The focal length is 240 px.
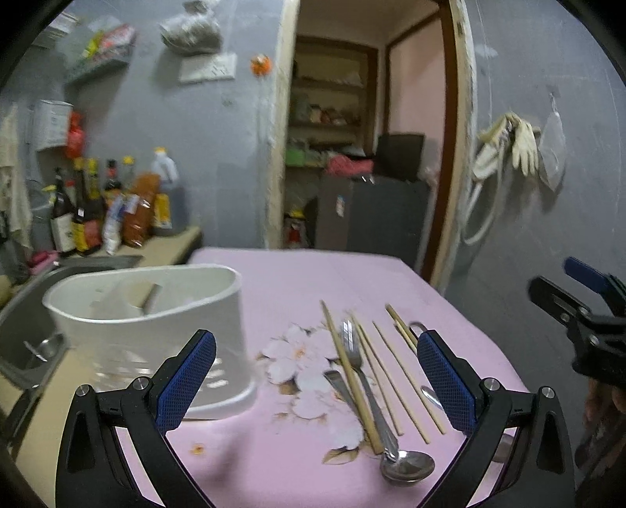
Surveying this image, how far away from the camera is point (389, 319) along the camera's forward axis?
1.103 ft

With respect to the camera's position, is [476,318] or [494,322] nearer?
[494,322]

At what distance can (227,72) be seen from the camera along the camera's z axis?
1.621 ft

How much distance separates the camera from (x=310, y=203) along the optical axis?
168.9 cm

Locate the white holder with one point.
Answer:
(157, 313)

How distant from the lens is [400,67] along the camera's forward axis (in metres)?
1.25

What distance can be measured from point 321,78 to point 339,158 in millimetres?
782

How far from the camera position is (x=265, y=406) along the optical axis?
0.20 m

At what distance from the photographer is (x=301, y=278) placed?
42.0 centimetres

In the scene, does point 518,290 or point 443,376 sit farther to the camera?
point 518,290

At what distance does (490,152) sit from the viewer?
61.7cm

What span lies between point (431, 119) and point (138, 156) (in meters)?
1.40

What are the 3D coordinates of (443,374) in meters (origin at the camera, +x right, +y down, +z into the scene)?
(0.051, 0.044, 0.079)

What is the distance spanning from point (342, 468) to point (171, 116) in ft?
2.75

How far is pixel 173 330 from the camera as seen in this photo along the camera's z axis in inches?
5.02

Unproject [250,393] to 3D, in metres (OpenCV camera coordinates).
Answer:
(-0.058, 0.119, 0.192)

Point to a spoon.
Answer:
(406,465)

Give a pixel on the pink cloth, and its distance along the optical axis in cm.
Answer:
[274, 281], 40.5 cm

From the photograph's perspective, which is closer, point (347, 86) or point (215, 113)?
point (215, 113)

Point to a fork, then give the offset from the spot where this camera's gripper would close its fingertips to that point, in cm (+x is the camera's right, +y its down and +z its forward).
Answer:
(357, 359), offset (5.1, 7.8, 13.4)

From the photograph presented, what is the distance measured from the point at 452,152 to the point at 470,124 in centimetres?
15.2
